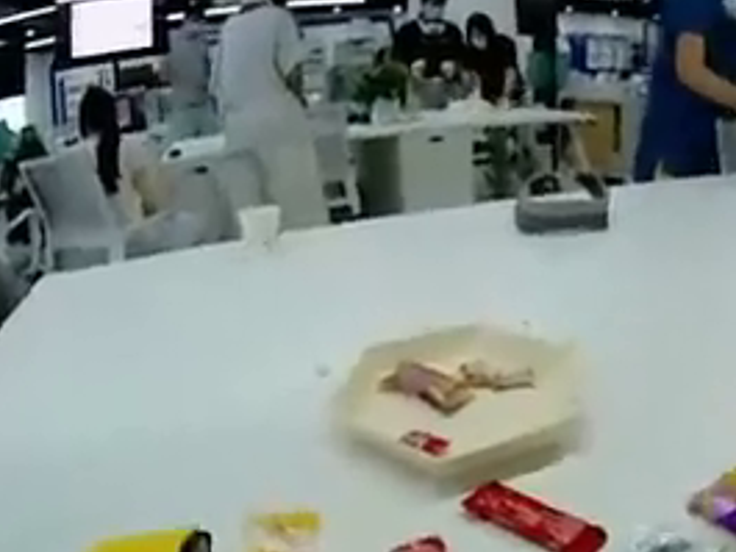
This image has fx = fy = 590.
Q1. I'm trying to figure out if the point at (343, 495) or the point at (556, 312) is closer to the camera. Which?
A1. The closer one is the point at (343, 495).

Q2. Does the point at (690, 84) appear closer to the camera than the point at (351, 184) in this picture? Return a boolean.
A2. true

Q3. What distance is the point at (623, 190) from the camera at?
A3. Maybe 1.24 metres.

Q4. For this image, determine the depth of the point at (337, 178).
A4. Somewhere near 2.93 metres.

